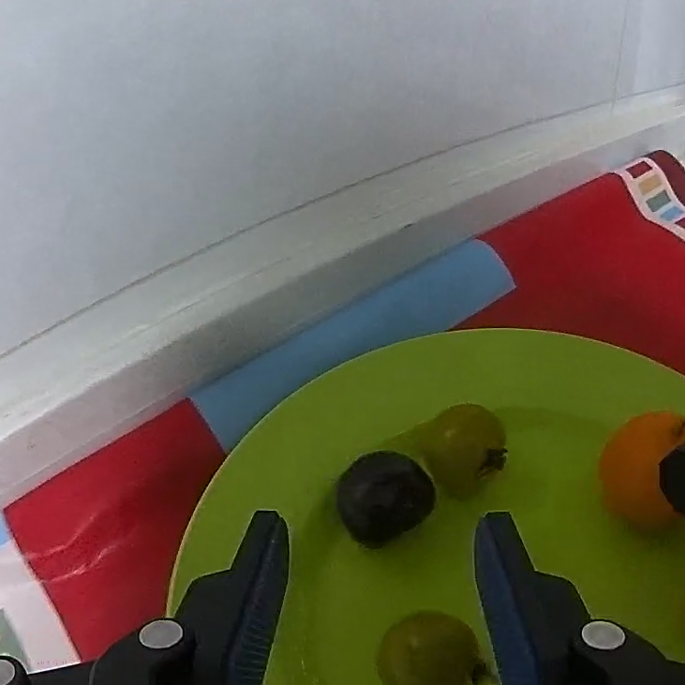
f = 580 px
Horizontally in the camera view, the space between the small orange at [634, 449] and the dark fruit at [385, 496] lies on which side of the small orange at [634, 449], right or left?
left
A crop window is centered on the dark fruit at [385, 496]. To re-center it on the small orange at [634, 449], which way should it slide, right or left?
right
